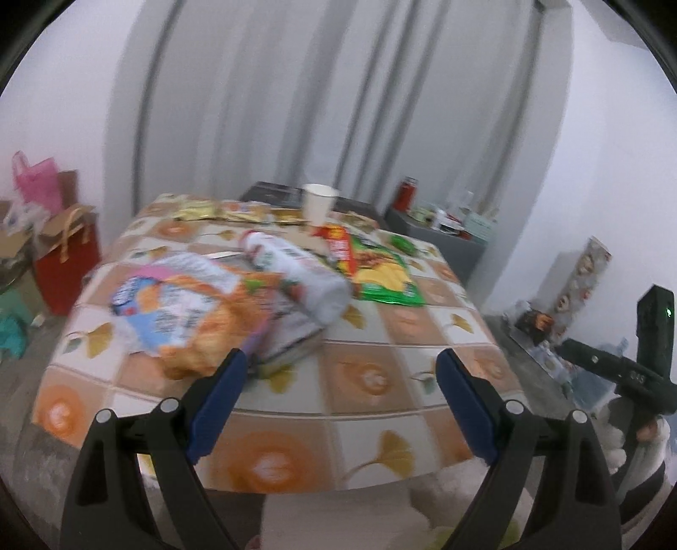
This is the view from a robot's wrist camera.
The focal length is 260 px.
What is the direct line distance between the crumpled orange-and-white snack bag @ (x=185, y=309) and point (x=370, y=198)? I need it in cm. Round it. 121 centimetres
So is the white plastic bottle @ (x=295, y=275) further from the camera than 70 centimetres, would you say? no
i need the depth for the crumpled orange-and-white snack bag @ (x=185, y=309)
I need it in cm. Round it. 21 centimetres
